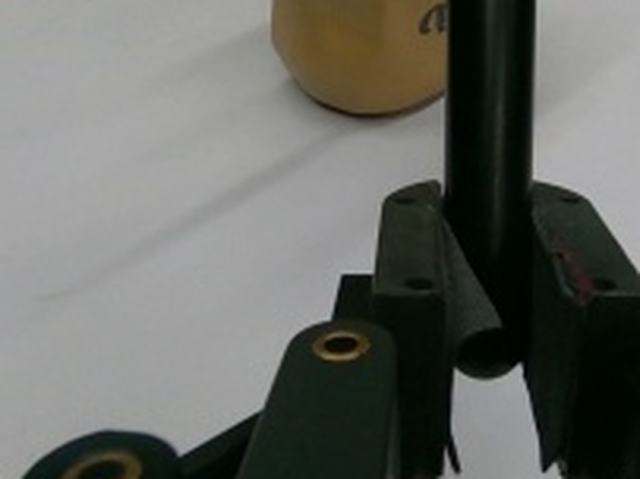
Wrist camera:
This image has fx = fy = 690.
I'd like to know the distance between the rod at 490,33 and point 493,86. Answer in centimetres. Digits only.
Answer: 0.6
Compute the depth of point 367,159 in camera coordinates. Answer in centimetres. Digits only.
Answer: 21.9
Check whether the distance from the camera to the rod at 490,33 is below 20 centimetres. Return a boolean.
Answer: true
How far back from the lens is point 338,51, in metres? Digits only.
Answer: 0.217
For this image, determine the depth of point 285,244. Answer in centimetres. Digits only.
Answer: 19.8
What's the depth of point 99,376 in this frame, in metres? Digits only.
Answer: 0.177
